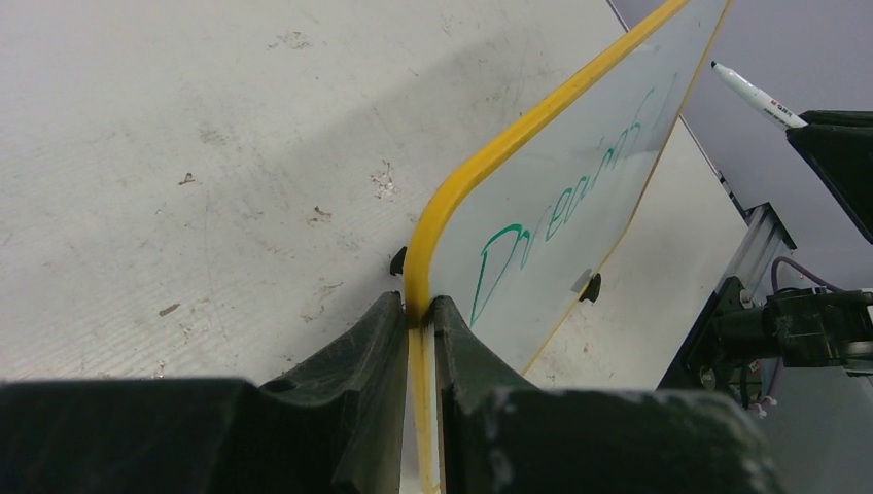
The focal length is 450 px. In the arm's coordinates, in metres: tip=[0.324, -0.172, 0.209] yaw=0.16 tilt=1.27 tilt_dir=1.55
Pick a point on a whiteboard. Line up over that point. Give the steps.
Whiteboard: pixel (519, 231)
Spot straight below the gripper: (418, 303)
Gap right in the picture ≈ 0.049 m
Gap up in the picture ≈ 0.038 m
Picture right, in the arm's axes = (cos(yaw), sin(yaw)) = (cos(0.16), sin(0.16)) = (0.987, 0.159)
Picture up, in the arm's axes = (-sin(yaw), cos(yaw)) = (-0.159, 0.987)
Move = gap right × picture right + gap up × picture up = 0.049 × (0.987, 0.159) + 0.038 × (-0.159, 0.987) = (0.042, 0.045) m
Goal = tip + move = (0.324, -0.172) + (0.042, 0.045) = (0.366, -0.127) m
Length of the move = √(0.042² + 0.045²) = 0.062 m
Lined up already (within 0.02 m)? 0.062 ≥ 0.02, so no
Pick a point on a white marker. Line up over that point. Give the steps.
White marker: pixel (780, 115)
Spot straight below the gripper: (418, 303)
Gap right in the picture ≈ 0.227 m
Gap up in the picture ≈ 0.137 m
Picture right, in the arm's axes = (cos(yaw), sin(yaw)) = (cos(0.16), sin(0.16)) = (0.987, 0.159)
Picture up, in the arm's axes = (-sin(yaw), cos(yaw)) = (-0.159, 0.987)
Move = gap right × picture right + gap up × picture up = 0.227 × (0.987, 0.159) + 0.137 × (-0.159, 0.987) = (0.202, 0.171) m
Goal = tip + move = (0.324, -0.172) + (0.202, 0.171) = (0.526, -0.001) m
Length of the move = √(0.202² + 0.171²) = 0.265 m
Lined up already (within 0.02 m)? 0.265 ≥ 0.02, so no
